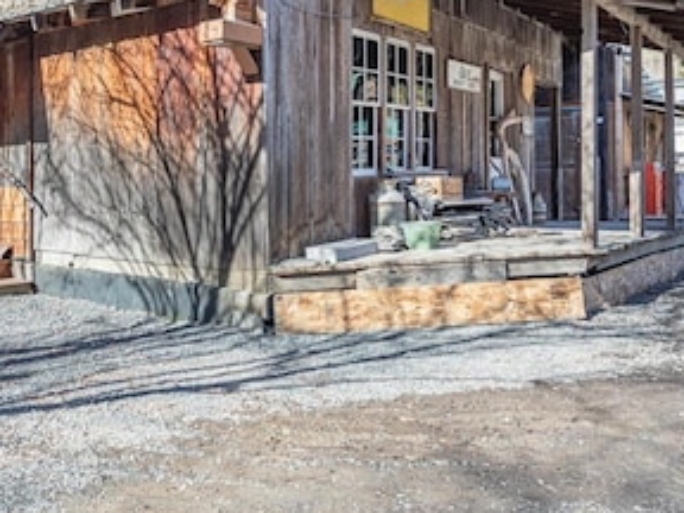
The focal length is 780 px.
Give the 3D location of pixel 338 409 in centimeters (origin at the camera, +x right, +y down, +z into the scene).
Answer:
(-5, 86, 463)

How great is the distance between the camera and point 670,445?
4.17m

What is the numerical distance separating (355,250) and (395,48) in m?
2.63

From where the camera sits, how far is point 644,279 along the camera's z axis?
341 inches

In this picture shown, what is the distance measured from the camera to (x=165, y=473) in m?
3.56

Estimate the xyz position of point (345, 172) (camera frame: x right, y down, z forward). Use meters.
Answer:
(0.01, -0.85, 7.77)

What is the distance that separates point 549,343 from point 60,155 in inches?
205

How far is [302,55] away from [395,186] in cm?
189

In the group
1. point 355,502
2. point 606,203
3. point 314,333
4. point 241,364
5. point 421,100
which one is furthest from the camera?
point 606,203

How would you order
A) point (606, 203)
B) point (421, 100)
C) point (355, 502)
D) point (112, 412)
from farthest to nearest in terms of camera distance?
point (606, 203) → point (421, 100) → point (112, 412) → point (355, 502)

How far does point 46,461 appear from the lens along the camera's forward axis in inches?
144

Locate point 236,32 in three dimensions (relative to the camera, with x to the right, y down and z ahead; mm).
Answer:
(-861, -1825, 6121)

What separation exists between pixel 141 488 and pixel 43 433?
996 mm

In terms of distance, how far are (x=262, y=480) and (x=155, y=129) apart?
15.1 ft

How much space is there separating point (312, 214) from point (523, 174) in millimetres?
5429

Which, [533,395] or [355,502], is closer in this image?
[355,502]

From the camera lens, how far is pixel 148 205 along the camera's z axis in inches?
293

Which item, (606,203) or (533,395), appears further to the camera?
(606,203)

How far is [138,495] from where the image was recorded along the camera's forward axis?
10.9 ft

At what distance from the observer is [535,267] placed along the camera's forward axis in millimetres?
7019

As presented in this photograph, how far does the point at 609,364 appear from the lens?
18.8ft

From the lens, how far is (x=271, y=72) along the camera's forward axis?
6605 mm

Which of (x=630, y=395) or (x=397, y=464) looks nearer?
(x=397, y=464)
